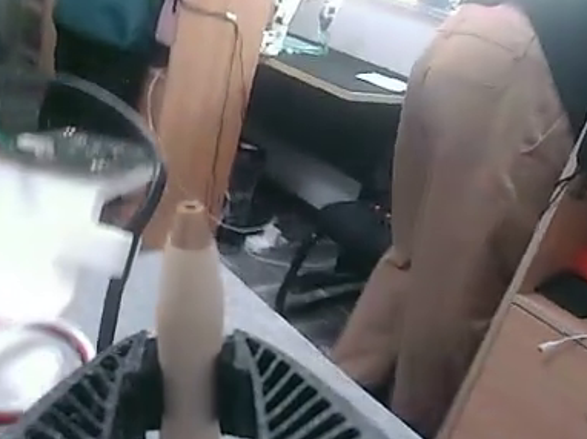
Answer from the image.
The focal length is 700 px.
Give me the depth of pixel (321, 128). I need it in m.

Pixel (321, 128) sits about 2.036 metres away.

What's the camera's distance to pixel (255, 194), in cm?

The depth is 216.9 centimetres.

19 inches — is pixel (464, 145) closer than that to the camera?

No

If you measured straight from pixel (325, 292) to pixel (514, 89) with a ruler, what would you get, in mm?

Around 962 millimetres, point to point.

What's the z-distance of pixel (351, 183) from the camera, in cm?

203.3 centimetres or so.

